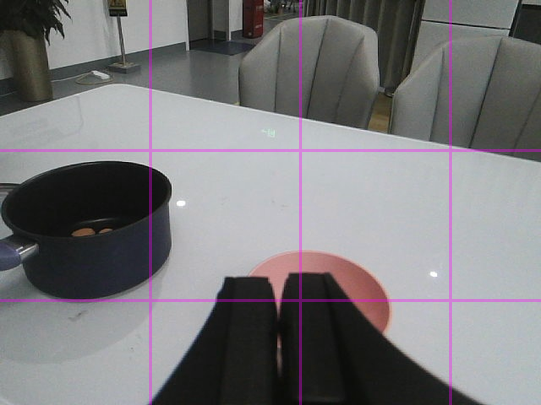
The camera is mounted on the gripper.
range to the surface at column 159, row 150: 31.0 inches
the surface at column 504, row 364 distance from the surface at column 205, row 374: 16.3 inches
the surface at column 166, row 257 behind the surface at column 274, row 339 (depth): 16.3 inches
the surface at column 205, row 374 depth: 2.9 inches
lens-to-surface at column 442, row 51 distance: 46.2 inches
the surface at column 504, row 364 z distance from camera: 15.4 inches
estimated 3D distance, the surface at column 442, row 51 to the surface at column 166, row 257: 40.3 inches
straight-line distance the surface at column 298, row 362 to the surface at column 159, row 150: 29.5 inches
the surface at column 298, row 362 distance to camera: 3.1 inches
